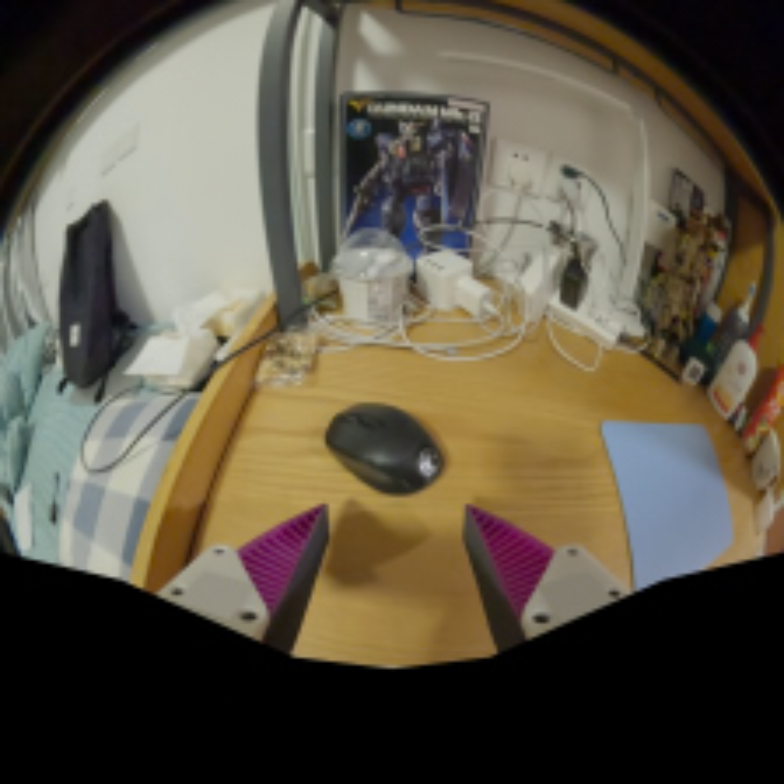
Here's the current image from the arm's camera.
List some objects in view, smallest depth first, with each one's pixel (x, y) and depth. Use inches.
- black computer mouse: [386, 449], 8.9 in
- Gundam model box: [411, 162], 12.6 in
- clear plastic dome container: [372, 253], 12.8 in
- white wall socket: [512, 166], 13.9 in
- white wall socket: [579, 194], 14.0 in
- white power strip: [600, 327], 14.2 in
- white power adapter: [439, 274], 14.6 in
- white cable: [344, 330], 14.7 in
- white power adapter: [470, 295], 14.7 in

